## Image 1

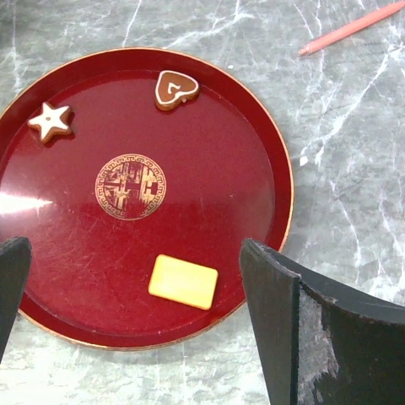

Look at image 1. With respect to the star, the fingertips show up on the right side of the frame.
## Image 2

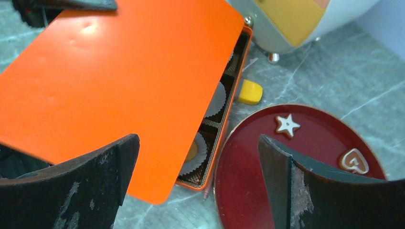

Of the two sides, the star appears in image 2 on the right.
